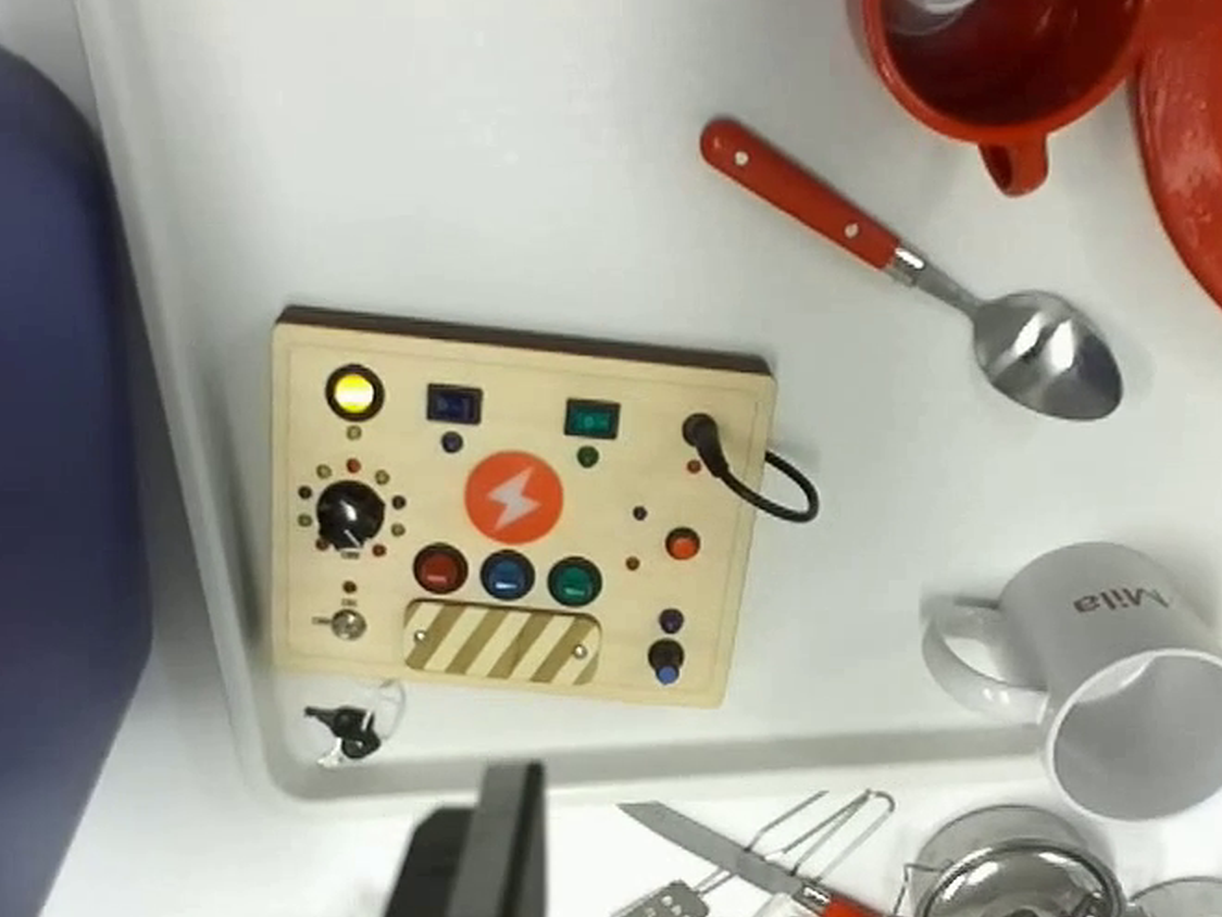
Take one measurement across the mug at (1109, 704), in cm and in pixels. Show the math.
True size ≈ 11.7 cm
Opposite edges: (1015, 579), (1188, 808)
Size in pixels = √((1188 - 1015)² + (808 - 579)²) = 287 px
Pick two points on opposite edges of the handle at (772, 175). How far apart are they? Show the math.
True size ≈ 8.7 cm
Opposite edges: (703, 129), (893, 256)
Size in pixels = √((893 - 703)² + (256 - 129)²) = 229 px
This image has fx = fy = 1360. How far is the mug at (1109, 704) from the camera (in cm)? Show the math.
Distance = focal length · true size / size in pixels = 1360 · 11.7 / 287 = 55.4 cm
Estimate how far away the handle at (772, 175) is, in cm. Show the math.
Distance = focal length · true size / size in pixels = 1360 · 8.7 / 229 = 51.7 cm
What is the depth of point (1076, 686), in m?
0.515
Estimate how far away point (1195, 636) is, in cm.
52.8
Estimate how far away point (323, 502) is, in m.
0.542
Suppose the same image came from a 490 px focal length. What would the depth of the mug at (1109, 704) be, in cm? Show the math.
Distance = focal length · true size / size in pixels = 490 · 11.7 / 287 = 20.0 cm
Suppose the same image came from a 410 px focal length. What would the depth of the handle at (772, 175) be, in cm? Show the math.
Distance = focal length · true size / size in pixels = 410 · 8.7 / 229 = 15.6 cm
